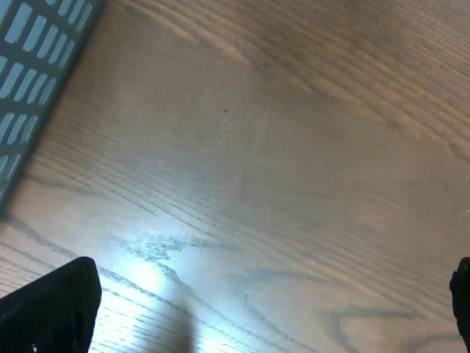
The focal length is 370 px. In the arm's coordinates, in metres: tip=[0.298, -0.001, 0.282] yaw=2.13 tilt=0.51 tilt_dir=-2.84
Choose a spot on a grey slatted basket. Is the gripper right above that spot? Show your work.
Grey slatted basket: pixel (7, 1)
Spot straight below the gripper: (230, 191)
Offset right in the image ≈ -0.138 m
Offset up in the image ≈ 0.123 m
Image right, in the arm's axes = (cos(yaw), sin(yaw)) = (cos(2.13), sin(2.13)) = (-0.531, 0.848)
Image up, in the arm's axes = (-sin(yaw), cos(yaw)) = (-0.848, -0.531)
Move = offset right · image right + offset up · image up = -0.138 · (-0.531, 0.848) + 0.123 · (-0.848, -0.531) = (-0.031, -0.182) m
Target = tip + move = (0.298, -0.001) + (-0.031, -0.182) = (0.267, -0.183) m
Length of the move = √((-0.031)² + (-0.182)²) = 0.185 m
Lined up (within 0.02 m)? 0.185 ≥ 0.02, so no
